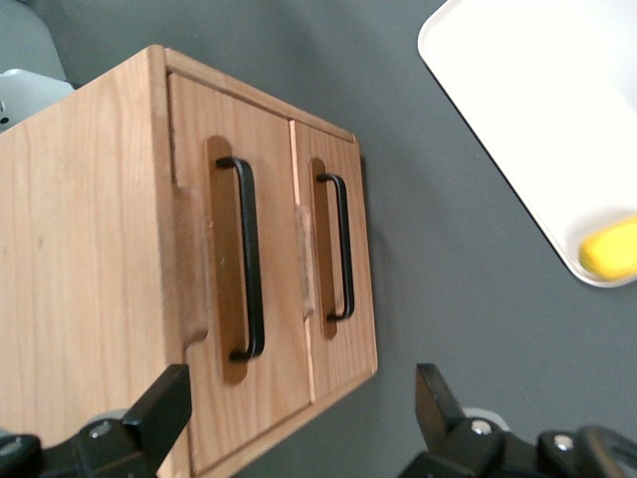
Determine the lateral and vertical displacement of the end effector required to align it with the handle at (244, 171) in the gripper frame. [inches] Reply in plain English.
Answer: In the gripper's frame, pointing the fingers straight at the handle at (244, 171) calls for a shift of 2.2 in to the left and 3.5 in up.
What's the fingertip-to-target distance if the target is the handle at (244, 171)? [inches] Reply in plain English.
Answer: Straight-line range from the fingertips to the handle at (244, 171): 8.0 in.
